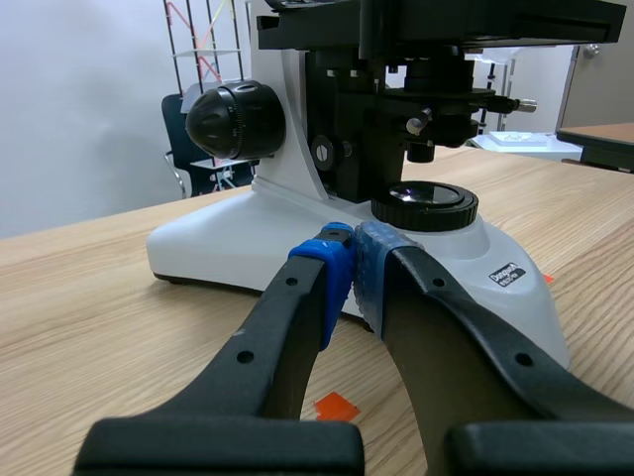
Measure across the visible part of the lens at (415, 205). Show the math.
Real span ≈ 6.1 cm
Opposite edges: (371, 200), (476, 212)
Span in pixels = √((476 - 371)² + (212 - 200)²) = 106 px
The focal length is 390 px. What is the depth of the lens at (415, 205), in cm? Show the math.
Depth = focal length · real span / span in pixels = 390 · 6.1 / 106 = 22.4 cm
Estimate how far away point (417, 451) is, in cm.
17.7
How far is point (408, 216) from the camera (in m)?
0.22
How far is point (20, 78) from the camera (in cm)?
136.4
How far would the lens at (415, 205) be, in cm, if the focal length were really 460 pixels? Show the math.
Depth = focal length · real span / span in pixels = 460 · 6.1 / 106 = 26.5 cm
